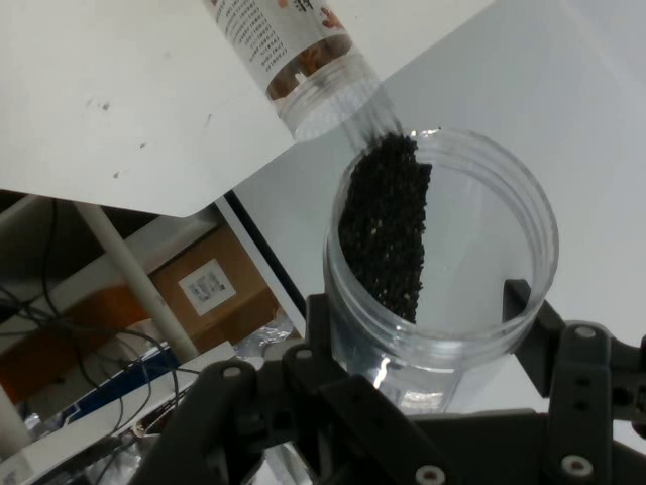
**Distance of the spice jar at x=288, y=52 from the lens? I need it in inches. Use a full sentence.**
The camera is separated from the spice jar at x=288, y=52 by 13.7 inches.

**pixel x=62, y=278 vs pixel x=261, y=263, which is further away
Use a full sentence.**
Comparing pixel x=62, y=278 with pixel x=261, y=263, the object at greater depth is pixel x=62, y=278.

**How far off is pixel x=96, y=225 from whoever took this picture? I need it in inches. Use a full sentence.**
Measured from the camera, pixel x=96, y=225 is 47.1 inches away.

**What's the depth of pixel x=85, y=64 in this frame? I need it in inches. Use a full sentence.**
From the viewpoint of this photo, pixel x=85, y=64 is 15.5 inches away.

**Range to pixel x=56, y=230? I need it in inches. Use a full sentence.**
Pixel x=56, y=230 has a depth from the camera of 51.8 inches.

**depth from camera for pixel x=501, y=92
I need it in inches. Use a full sentence.**
Pixel x=501, y=92 has a depth from the camera of 39.6 inches.

